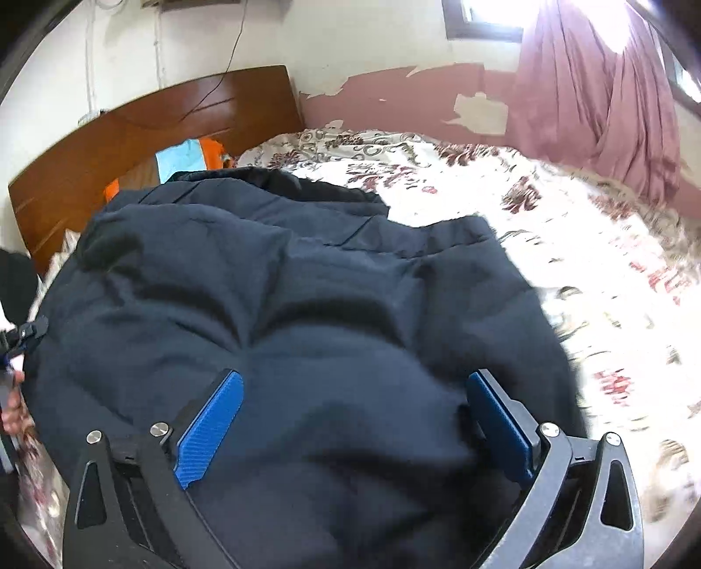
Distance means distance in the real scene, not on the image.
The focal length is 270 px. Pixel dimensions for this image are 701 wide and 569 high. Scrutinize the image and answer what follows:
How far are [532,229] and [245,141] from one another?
1.23 metres

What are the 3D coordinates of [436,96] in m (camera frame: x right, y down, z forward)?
(0.325, -0.787, 0.808)

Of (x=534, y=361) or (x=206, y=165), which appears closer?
(x=534, y=361)

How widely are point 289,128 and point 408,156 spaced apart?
85.6 centimetres

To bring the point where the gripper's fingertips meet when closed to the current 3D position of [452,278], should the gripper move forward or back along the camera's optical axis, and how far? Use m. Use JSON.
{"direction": "forward", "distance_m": 0.027}

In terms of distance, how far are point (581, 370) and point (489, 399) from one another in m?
0.11

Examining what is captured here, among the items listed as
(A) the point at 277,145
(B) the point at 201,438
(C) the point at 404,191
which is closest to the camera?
(B) the point at 201,438

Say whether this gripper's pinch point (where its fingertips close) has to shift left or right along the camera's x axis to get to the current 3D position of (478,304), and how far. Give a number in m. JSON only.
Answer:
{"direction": "right", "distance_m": 0.069}

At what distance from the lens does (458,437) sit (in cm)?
9.7

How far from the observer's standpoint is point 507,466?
0.07 meters

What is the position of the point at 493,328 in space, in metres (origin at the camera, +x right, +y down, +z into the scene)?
(0.074, 0.016, 0.129)

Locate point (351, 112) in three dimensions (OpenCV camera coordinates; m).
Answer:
(-0.008, -0.890, 1.089)

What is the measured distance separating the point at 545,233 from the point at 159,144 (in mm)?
1233

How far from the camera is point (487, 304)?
0.14 metres

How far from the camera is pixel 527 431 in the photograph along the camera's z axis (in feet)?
0.21

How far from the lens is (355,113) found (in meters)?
1.08

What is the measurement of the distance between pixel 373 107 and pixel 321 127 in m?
0.35

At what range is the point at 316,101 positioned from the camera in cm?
115.1

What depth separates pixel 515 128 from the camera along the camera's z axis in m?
0.68

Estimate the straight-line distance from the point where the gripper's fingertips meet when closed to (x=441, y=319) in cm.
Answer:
5.4

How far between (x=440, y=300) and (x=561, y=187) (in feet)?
1.92

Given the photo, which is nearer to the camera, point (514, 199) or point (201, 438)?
point (201, 438)

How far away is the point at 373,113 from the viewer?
1.03 meters

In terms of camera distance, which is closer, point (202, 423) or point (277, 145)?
point (202, 423)

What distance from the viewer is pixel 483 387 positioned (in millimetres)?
96

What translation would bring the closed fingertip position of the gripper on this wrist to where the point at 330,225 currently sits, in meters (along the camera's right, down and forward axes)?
(-0.020, -0.096, 0.089)

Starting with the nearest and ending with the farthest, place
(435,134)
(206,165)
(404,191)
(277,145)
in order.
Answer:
(404,191)
(206,165)
(435,134)
(277,145)
